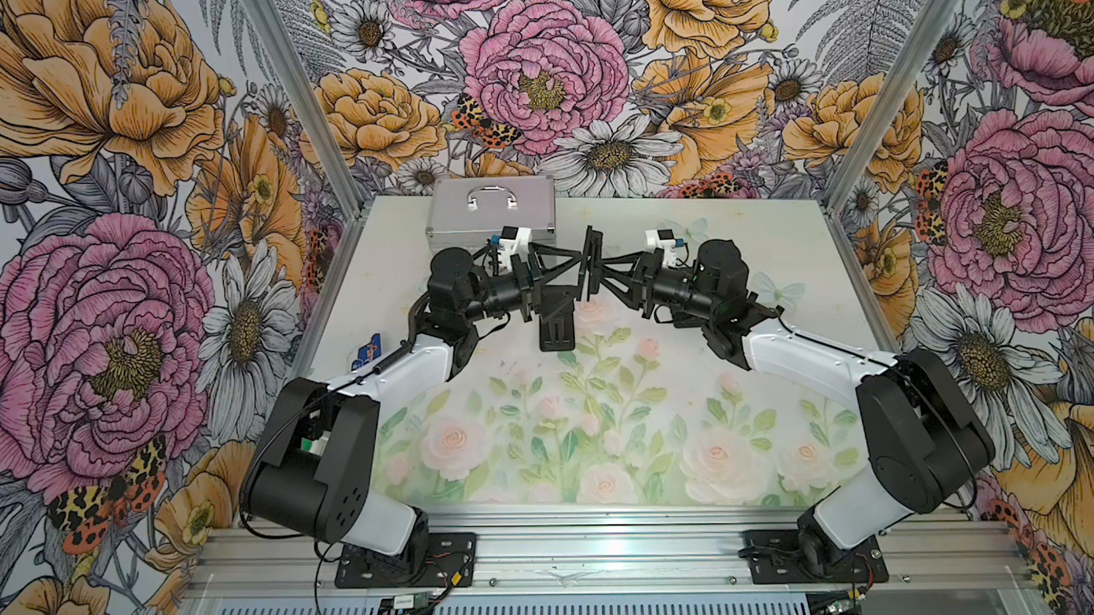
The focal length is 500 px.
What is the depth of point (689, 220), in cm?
121.0
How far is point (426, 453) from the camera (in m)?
0.858
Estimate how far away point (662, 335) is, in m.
1.010
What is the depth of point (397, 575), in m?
0.688
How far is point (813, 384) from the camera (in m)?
0.570
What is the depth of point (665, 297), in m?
0.745
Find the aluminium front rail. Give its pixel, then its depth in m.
(313, 562), 0.724 m
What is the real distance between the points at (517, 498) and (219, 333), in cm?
54.6
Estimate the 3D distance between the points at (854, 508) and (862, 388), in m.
0.206
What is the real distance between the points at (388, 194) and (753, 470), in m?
1.013
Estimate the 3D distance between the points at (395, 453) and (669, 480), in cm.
46.7
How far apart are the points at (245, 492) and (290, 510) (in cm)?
4.4
